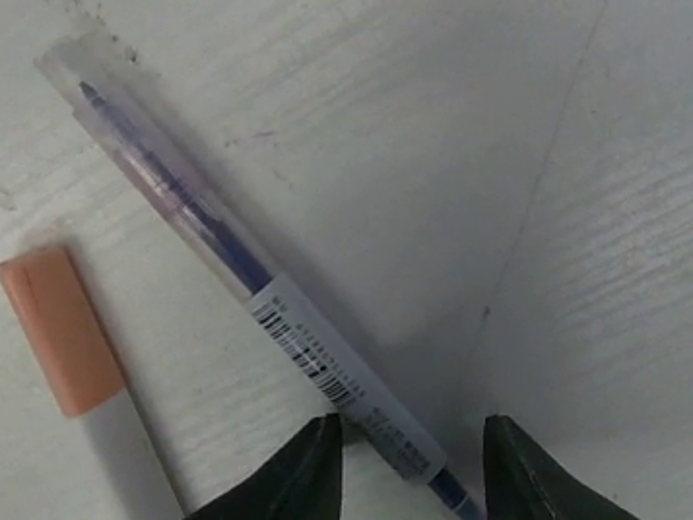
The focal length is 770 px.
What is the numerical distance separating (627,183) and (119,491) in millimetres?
117

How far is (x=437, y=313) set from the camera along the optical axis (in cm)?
14.3

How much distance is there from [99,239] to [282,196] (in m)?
0.036

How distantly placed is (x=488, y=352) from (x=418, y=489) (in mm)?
34

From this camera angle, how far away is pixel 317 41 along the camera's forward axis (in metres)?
0.133

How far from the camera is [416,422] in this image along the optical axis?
14.8cm

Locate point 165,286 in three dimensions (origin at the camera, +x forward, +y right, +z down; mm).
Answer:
(149, -34, 5)

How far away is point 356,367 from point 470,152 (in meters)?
0.046

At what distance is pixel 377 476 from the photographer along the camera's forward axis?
6.09 inches

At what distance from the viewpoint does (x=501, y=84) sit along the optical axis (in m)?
0.130

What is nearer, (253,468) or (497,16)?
(497,16)

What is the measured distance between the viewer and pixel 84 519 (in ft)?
0.548

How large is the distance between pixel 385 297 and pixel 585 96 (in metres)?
0.051

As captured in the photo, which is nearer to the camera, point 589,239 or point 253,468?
point 589,239

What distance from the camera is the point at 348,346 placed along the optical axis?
0.146 meters

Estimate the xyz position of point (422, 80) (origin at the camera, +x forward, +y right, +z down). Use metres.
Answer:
(0.132, 0.013, -0.031)

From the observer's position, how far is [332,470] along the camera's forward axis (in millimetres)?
125

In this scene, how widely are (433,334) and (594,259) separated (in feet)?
0.109

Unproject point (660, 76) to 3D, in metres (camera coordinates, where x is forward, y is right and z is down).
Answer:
(0.127, 0.053, -0.031)

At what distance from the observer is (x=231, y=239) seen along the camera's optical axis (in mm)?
143

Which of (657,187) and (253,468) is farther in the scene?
(253,468)
